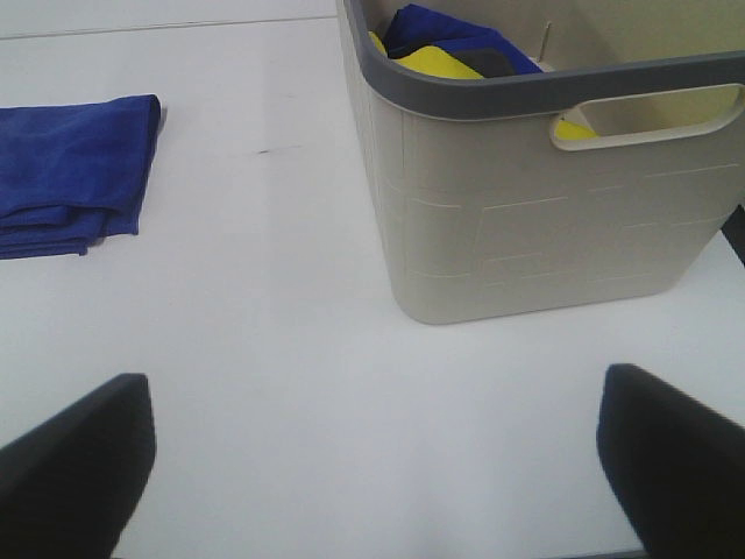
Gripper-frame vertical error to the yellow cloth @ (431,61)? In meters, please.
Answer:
up by 0.053
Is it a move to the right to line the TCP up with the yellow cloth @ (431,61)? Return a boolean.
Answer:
true
